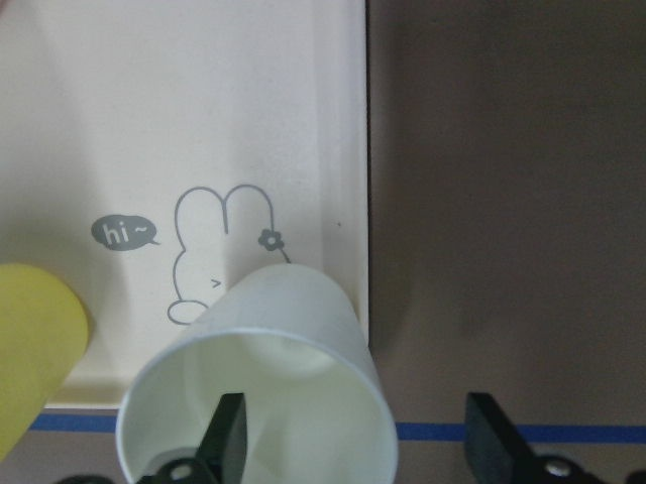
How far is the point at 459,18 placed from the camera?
0.169 metres

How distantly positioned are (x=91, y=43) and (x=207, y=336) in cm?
12.7

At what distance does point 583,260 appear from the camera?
0.636 ft

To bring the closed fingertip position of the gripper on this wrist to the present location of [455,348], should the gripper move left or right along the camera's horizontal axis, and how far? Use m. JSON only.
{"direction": "right", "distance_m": 0.046}

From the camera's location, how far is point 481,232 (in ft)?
0.631

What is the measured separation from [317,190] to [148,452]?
109mm

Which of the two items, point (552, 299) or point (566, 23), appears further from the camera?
point (552, 299)

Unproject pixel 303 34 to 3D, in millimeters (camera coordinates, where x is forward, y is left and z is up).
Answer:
(172, 8, 77)

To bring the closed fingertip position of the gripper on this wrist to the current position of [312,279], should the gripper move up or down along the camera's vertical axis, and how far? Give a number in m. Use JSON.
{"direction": "up", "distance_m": 0.044}

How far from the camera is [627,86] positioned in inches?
6.80

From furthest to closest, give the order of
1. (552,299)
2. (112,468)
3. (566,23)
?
(112,468) → (552,299) → (566,23)

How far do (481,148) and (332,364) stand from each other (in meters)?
0.113

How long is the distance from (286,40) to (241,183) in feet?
0.186

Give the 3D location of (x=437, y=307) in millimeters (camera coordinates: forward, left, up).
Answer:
(203, -49, -27)

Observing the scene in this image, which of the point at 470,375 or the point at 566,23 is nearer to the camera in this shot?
the point at 566,23

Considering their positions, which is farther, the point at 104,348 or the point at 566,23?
the point at 104,348

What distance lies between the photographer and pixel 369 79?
177 millimetres

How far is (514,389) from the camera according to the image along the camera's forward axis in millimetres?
214

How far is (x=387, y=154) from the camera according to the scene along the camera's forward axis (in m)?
0.185

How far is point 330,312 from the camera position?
0.153 metres

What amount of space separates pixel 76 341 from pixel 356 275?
0.121 meters

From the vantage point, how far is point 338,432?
0.556ft

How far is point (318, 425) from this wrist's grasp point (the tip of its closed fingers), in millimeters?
28

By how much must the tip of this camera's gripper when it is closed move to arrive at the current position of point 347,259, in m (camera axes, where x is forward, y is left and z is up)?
(0.035, 0.003, 0.051)

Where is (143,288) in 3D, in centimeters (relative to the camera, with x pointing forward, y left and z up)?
(20.7, 8.0, -2.0)

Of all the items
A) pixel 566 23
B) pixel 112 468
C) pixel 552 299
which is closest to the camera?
pixel 566 23

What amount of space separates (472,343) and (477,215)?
59 mm
